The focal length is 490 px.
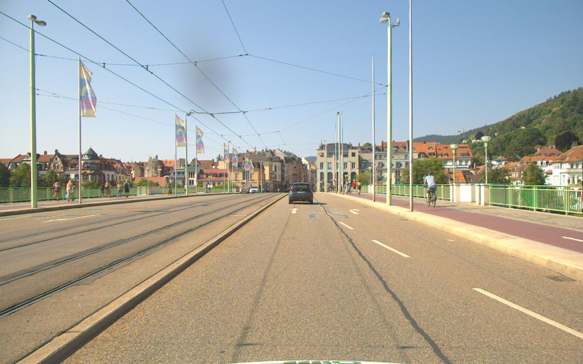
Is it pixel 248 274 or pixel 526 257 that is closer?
pixel 248 274

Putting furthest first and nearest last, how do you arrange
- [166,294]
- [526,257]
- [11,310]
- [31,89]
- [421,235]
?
[31,89]
[421,235]
[526,257]
[166,294]
[11,310]

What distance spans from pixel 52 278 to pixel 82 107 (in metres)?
30.5

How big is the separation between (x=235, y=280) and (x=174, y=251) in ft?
9.43

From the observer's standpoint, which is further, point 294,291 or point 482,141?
point 482,141

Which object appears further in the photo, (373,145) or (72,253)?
(373,145)

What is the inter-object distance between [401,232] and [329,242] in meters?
3.29

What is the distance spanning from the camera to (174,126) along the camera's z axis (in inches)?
2424

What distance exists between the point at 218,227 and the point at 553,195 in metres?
13.1

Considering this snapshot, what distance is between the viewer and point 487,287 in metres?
7.30

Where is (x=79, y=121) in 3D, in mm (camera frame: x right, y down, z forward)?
(-15352, -3910, 34701)

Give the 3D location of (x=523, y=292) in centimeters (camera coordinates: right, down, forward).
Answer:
(320, 153, 691)

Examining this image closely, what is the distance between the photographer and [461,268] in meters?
8.88

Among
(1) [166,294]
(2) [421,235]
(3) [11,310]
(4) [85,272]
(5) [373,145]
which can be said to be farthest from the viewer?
(5) [373,145]

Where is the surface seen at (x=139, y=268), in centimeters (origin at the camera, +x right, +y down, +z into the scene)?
(-258, 141, 807)

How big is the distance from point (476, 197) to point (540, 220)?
1342 cm

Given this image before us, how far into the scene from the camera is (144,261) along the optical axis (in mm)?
8925

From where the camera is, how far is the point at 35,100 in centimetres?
2895

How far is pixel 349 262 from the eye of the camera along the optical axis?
944 centimetres

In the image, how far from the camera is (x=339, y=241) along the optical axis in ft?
41.6

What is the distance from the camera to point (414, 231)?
50.7ft

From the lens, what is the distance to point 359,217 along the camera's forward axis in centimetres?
2164

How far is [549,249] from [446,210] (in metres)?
12.8
